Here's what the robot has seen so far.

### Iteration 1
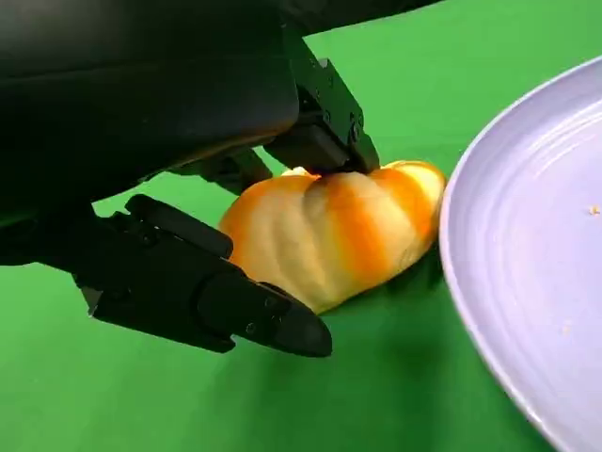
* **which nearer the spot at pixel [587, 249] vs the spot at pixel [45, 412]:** spot at pixel [587, 249]

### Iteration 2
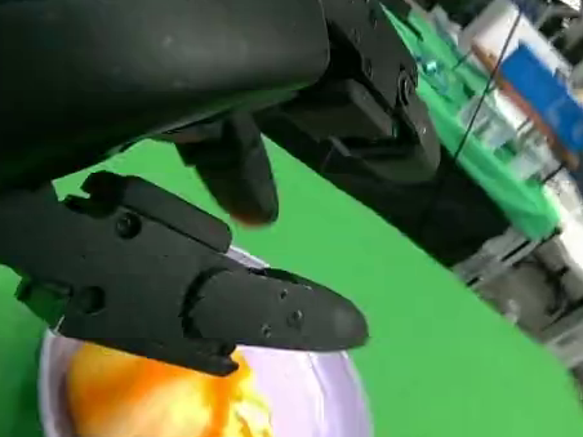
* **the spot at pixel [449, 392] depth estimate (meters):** 0.439
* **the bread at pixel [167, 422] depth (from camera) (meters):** 0.215
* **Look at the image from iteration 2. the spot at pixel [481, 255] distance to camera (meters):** 0.959
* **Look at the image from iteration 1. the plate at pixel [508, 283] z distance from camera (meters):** 0.120
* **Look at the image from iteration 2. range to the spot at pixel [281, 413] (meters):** 0.302
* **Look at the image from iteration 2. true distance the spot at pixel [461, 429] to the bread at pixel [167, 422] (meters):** 0.291
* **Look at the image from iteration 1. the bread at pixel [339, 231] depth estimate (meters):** 0.127
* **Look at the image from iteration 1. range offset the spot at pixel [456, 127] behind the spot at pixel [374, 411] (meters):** 0.087
